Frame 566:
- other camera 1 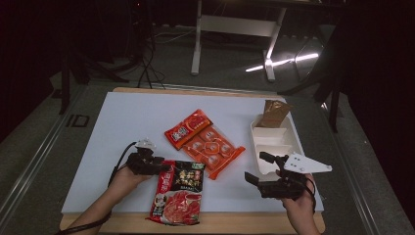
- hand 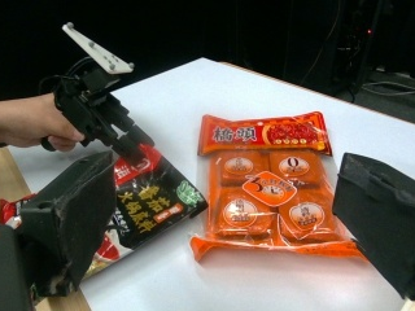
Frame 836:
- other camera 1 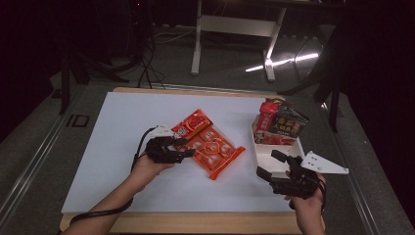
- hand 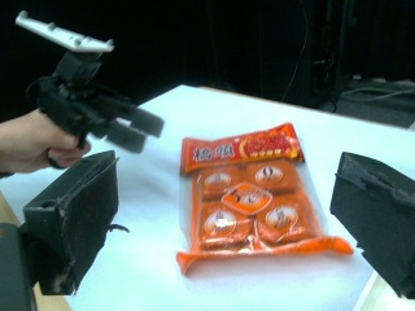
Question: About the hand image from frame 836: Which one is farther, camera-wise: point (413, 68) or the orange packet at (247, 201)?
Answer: Probably point (413, 68).

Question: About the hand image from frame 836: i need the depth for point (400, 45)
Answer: 1.841 m from the camera.

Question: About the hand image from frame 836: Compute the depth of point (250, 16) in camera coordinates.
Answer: Point (250, 16) sits about 1.417 m away.

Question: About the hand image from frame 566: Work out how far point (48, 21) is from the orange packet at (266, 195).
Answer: About 1.117 m, straight-line.

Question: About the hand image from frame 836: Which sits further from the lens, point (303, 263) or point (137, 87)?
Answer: My answer is point (137, 87).

